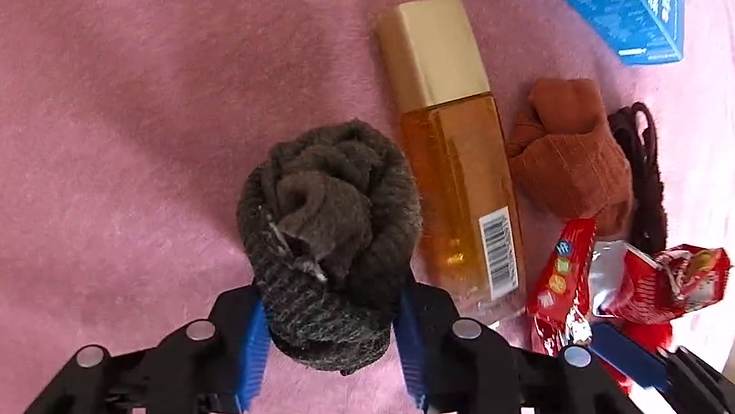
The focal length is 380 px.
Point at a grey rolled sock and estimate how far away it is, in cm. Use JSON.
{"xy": [327, 240], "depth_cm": 8.5}
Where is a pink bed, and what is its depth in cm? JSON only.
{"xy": [85, 32], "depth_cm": 10.0}
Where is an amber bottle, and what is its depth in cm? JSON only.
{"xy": [454, 148], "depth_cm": 11.0}
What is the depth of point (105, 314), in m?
0.107
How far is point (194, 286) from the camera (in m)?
0.115
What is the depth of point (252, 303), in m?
0.089
